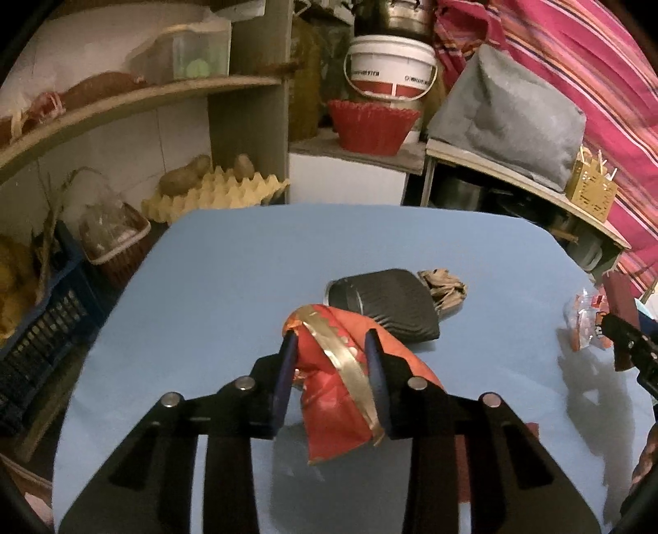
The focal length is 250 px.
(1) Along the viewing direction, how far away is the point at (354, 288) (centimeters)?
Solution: 18cm
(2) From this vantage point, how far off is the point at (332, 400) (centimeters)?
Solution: 10cm
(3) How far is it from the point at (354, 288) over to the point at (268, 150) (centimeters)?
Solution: 55cm
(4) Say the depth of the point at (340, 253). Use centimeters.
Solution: 30cm
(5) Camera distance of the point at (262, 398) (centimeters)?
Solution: 7cm
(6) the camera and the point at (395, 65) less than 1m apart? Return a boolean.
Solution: true
